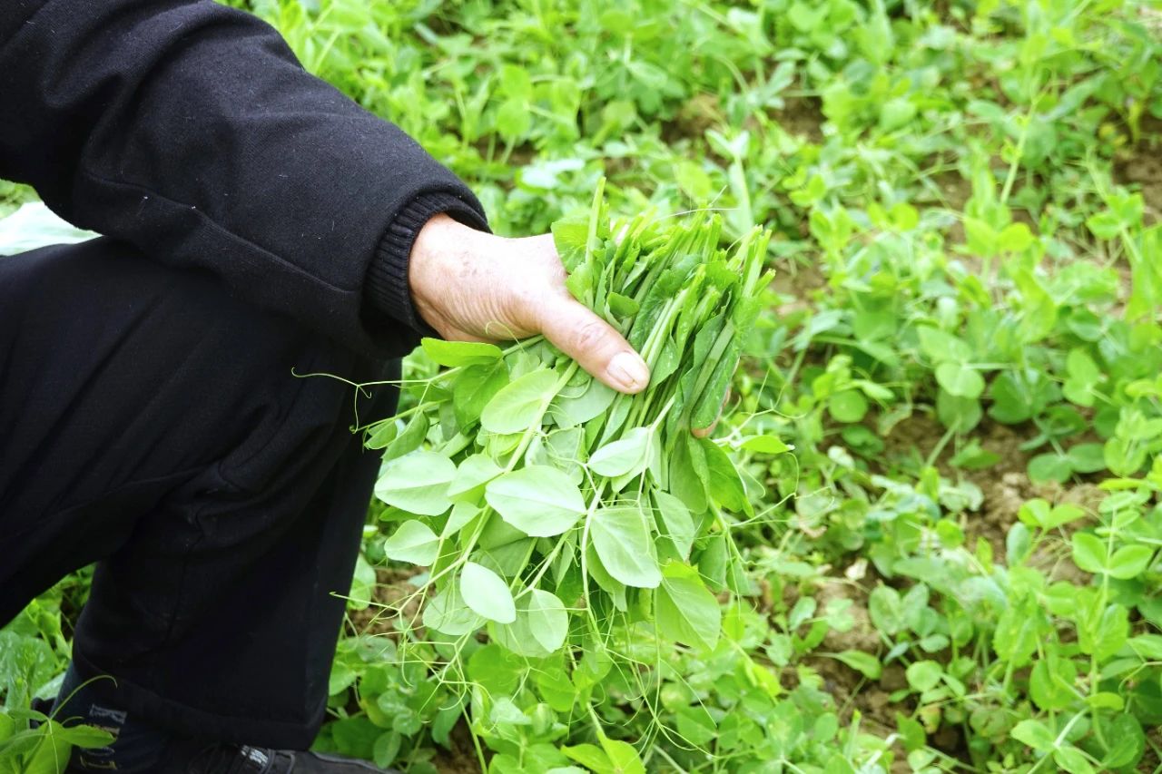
Operator: Work out how far the ribbed cuff @ (398, 252) is from the camera's viewpoint. (in m)
Robot: 0.990 meters
Operator: Tell me how far into the scene the bundle of pea shoots sits, measured from the camera. (in m)
Robot: 0.978 meters
Operator: How far is pixel (148, 307) from me, looking through this camera, in m?
Robot: 1.045 meters
Operator: How far off is pixel (120, 434) from whoever took this picture, in m?
Robot: 1.039 meters
Operator: Estimate how far from the lens pixel (300, 247) is. (in m)
Robot: 0.994 meters
